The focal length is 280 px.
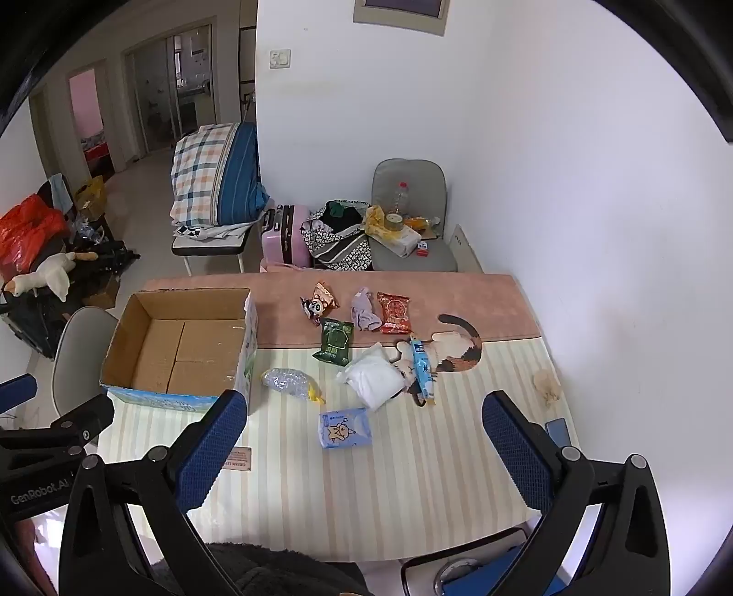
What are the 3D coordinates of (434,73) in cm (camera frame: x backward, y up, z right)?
(-88.7, 105.3, 31.3)

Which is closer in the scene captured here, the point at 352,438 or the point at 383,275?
the point at 352,438

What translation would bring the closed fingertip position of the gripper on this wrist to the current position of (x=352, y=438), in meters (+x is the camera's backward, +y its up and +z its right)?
(-0.365, -0.204, -0.023)

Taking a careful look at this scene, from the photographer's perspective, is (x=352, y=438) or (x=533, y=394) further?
(x=533, y=394)

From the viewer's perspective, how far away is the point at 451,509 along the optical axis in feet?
1.455

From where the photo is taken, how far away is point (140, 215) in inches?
82.21

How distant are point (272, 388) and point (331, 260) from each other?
2.783ft

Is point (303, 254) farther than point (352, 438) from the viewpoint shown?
Yes

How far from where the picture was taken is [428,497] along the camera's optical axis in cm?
45.9

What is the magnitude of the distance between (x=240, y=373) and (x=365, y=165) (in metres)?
1.189

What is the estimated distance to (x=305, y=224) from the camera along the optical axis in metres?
1.296

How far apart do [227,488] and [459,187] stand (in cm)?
148.3

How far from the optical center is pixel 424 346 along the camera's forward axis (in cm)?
67.4

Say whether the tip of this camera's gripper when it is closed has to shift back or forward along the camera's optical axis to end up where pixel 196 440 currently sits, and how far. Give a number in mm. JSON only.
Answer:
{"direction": "back", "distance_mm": 58}

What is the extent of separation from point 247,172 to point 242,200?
0.513 ft

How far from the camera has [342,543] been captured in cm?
39.1

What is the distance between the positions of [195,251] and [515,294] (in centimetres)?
144.9

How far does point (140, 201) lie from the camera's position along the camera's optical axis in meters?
2.244

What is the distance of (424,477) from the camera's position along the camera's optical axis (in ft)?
1.588

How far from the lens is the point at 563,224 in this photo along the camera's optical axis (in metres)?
0.625

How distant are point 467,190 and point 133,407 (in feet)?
4.912

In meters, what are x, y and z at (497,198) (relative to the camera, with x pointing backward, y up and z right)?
(-0.957, 0.444, 0.524)

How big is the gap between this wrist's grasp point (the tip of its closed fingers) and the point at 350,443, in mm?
419

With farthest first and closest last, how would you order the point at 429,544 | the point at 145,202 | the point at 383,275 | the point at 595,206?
the point at 145,202, the point at 383,275, the point at 595,206, the point at 429,544

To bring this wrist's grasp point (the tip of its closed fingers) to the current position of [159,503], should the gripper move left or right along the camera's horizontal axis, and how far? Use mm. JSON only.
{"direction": "left", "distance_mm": 52}

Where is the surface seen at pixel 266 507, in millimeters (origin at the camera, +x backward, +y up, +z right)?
(-414, -369, -182)

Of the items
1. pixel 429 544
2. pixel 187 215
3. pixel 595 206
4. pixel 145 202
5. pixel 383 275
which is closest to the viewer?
pixel 429 544
